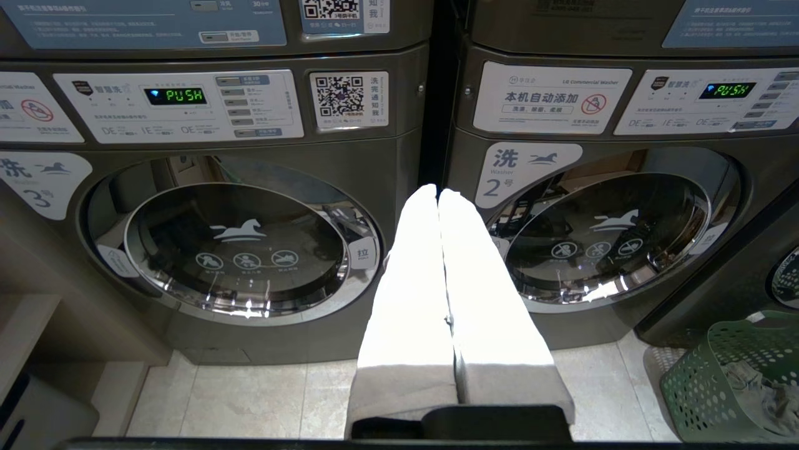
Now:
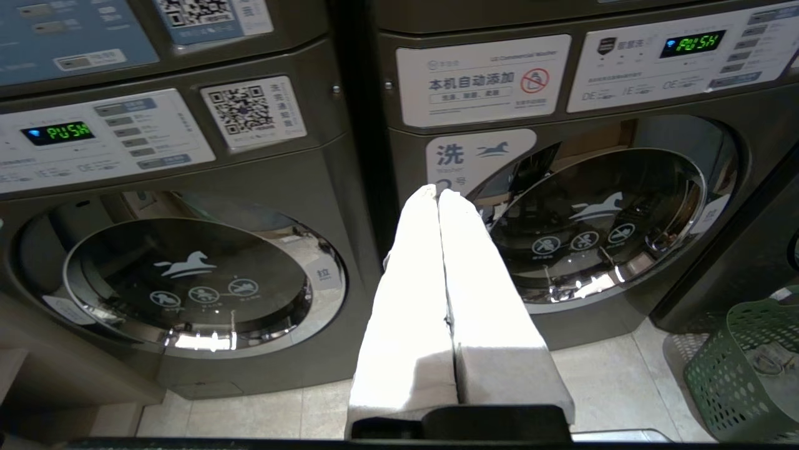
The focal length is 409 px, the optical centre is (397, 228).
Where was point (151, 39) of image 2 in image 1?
[286, 25]
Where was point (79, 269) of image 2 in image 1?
[137, 223]
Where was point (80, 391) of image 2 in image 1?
[94, 344]
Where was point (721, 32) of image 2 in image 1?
[752, 84]
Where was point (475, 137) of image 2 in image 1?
[531, 146]
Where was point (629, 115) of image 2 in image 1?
[663, 143]
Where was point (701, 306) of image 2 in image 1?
[682, 323]
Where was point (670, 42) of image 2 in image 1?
[710, 87]
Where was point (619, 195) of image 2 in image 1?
[636, 212]
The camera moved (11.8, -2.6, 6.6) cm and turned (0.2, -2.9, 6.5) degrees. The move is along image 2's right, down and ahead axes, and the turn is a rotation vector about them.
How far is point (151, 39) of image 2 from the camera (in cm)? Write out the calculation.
Same point in image 1: (286, 25)
Lens distortion: small
Without the rotation = (286, 25) rotated by (-0.2, 2.9, -6.5) degrees = (286, 42)
Parallax in x = 286 - 151 = 135 px
Pixels from centre = 286 - 397 = -111 px
Depth = (focal length * move right - pixels from centre * move ahead) / parallax = (409 * 11.8 - (-111) * 6.6) / 135 = (4826.2 - (-732.6)) / 135 = 5558.8 / 135 = 41.2 cm
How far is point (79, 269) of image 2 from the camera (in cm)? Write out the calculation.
Same point in image 1: (137, 223)
Lens distortion: small
Without the rotation = (137, 223) rotated by (-0.2, 2.9, -6.5) degrees = (166, 252)
Parallax in x = 166 - 79 = 87 px
Pixels from centre = 166 - 397 = -231 px
Depth = (focal length * move right - pixels from centre * move ahead) / parallax = (409 * 11.8 - (-231) * 6.6) / 87 = (4826.2 - (-1524.6)) / 87 = 6350.8 / 87 = 73.0 cm
